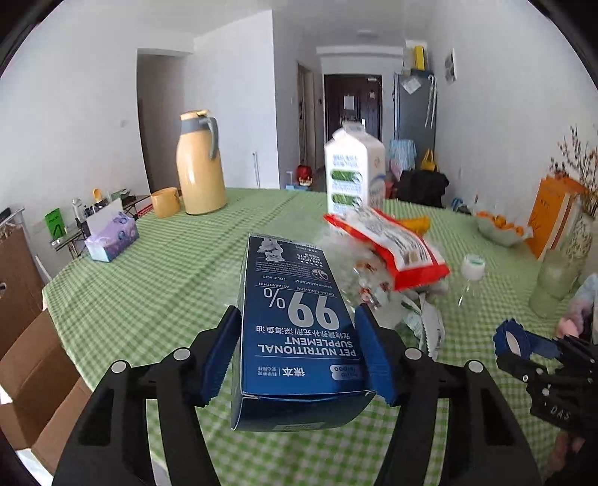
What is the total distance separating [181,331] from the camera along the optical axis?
0.273 meters

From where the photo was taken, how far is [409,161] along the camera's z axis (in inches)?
89.93

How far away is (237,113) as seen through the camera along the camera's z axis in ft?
8.564

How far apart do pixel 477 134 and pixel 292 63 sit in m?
2.783

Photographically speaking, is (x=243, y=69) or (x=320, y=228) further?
(x=243, y=69)

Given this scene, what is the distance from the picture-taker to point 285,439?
158mm

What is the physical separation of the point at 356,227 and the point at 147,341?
11.91 inches

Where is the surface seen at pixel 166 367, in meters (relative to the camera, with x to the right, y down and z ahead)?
(-0.046, 0.041, 0.065)

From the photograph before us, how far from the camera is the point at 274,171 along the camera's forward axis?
9.466ft

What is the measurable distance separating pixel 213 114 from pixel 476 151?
10.375 ft

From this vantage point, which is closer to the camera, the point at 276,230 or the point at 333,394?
the point at 333,394

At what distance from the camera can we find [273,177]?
293.4cm

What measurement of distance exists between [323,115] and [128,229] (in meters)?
4.709

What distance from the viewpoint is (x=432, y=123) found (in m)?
2.230

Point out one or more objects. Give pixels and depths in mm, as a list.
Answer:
- red snack wrapper (388, 243): 194 mm
- blue supplement box (295, 329): 110 mm
- green checked table (157, 283): 361 mm

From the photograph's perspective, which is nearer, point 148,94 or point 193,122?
point 193,122

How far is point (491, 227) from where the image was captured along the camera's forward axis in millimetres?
417

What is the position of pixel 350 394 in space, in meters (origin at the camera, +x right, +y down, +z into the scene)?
(0.024, 0.062, 0.085)
